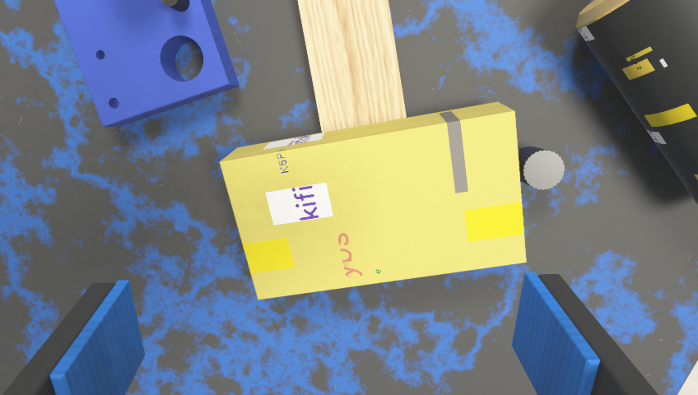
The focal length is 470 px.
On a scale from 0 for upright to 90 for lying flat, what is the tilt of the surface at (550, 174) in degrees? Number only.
90

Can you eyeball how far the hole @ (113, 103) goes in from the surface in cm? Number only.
0.6

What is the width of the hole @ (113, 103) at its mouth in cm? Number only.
0.6

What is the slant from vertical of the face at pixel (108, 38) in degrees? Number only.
90

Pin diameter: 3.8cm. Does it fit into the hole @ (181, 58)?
no

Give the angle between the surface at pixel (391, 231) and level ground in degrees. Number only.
9

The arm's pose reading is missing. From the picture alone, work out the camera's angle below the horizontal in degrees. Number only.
79

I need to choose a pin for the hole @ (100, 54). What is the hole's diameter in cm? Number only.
0.5

